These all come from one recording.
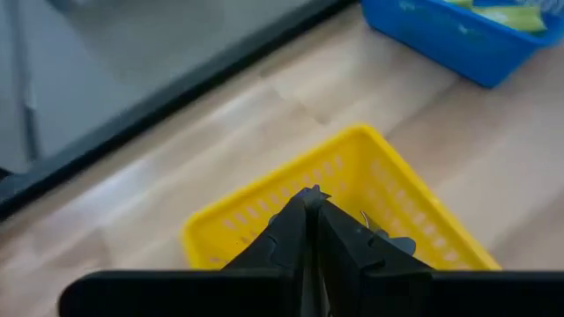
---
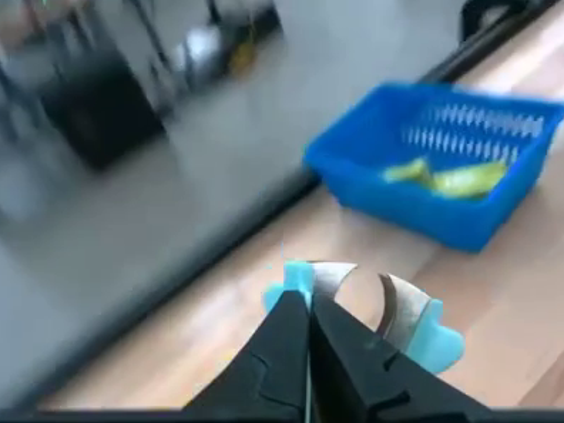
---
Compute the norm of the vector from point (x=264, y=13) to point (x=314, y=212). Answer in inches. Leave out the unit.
124.6
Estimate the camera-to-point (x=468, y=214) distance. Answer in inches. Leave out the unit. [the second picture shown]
11.3
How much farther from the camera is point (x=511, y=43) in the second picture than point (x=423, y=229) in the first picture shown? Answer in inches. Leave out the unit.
15.2
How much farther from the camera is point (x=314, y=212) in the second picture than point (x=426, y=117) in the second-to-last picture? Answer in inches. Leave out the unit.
7.5
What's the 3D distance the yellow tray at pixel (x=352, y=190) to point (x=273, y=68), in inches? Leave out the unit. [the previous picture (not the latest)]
6.3
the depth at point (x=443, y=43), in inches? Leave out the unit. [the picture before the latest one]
8.2
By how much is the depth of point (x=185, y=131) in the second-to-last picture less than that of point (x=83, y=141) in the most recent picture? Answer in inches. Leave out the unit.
84.3
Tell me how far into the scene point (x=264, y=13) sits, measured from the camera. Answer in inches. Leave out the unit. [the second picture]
128.3
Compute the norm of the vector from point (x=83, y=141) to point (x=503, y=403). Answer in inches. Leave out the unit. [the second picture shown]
98.6
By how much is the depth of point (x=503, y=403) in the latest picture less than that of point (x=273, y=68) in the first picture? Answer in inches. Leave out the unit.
1.7
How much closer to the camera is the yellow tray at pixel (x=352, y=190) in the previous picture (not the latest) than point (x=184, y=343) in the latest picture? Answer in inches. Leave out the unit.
6.3
